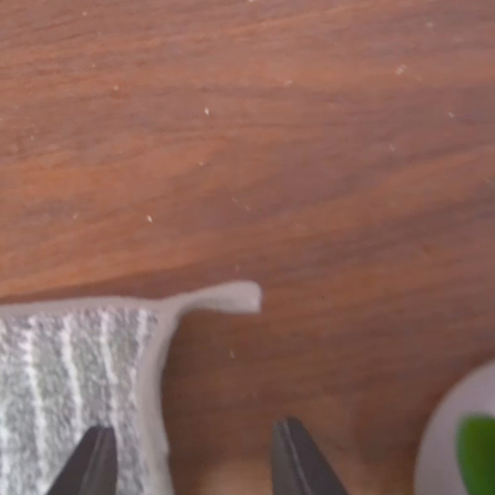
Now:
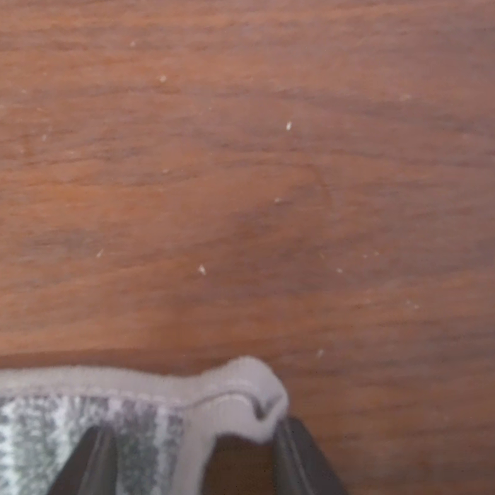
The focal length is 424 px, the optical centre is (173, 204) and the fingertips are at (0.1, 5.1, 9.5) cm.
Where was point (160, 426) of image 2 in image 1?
[141, 324]
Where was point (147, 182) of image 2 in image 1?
[108, 161]
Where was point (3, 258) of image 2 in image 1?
[5, 227]
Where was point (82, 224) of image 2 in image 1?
[61, 196]
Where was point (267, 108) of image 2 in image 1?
[191, 100]
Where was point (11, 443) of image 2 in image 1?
[31, 343]
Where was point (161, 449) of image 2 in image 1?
[141, 342]
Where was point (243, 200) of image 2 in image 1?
[177, 166]
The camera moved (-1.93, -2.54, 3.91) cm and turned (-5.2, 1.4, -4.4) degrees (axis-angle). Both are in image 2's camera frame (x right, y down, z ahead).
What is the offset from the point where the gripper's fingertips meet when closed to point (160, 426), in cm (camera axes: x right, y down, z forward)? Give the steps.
Same point in image 1: (141, 324)
Lens distortion: small
With the camera's turn undone = (141, 324) rotated by (5.2, -1.4, 4.4) degrees = (124, 281)
Parallax in y = 281 - 426 = -145 px
Pixels from centre = 281 - 204 = 77 px
Depth = (focal length * move down - pixels from centre * move ahead) / parallax = (424 * (-2.54) - 77 * 3.91) / (-145) = (-1076.96 - 301.07) / (-145) = -1378.03 / (-145) = 9.5 cm
Right of the camera: about -0.3 cm
Down from the camera: about 4.7 cm
Offset = (right, down, depth) - fingertips = (-0.3, 4.7, 9.5) - (0.1, 5.1, 9.5) = (-0.4, -0.4, 0.0) cm
Between the fingers? yes
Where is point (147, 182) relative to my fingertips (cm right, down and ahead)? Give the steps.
Same point in image 1: (108, 161)
Lens distortion: small
With the camera's turn undone = (108, 161) rotated by (5.2, -1.4, 4.4) degrees = (101, 116)
Parallax in y = 116 - 182 = -66 px
Pixels from centre = 116 - 204 = -88 px
Depth = (focal length * move down - pixels from centre * move ahead) / parallax = (424 * (-2.54) - (-88) * 3.91) / (-66) = (-1076.96 - (-344.08)) / (-66) = -732.88 / (-66) = 11.1 cm
Right of the camera = (x - centre x) * depth / focal length = (147 - 173) * 11.1 / 424 = -0.7 cm
Down from the camera = (y - centre y) * depth / focal length = (182 - 204) * 11.1 / 424 = -0.6 cm
Offset = (right, down, depth) - fingertips = (-0.7, -0.6, 11.1) - (0.1, 5.1, 9.5) = (-0.8, -5.7, 1.6) cm
Between the fingers? no
